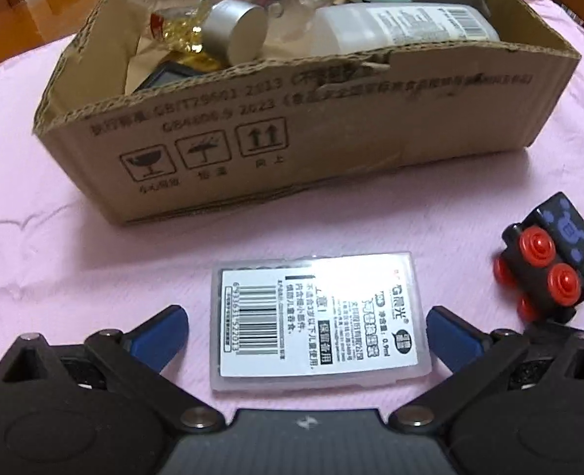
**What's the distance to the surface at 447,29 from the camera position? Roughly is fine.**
13cm

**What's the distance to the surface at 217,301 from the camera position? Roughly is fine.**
15cm

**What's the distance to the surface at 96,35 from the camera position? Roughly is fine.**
16cm

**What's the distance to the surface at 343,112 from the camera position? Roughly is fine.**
14cm

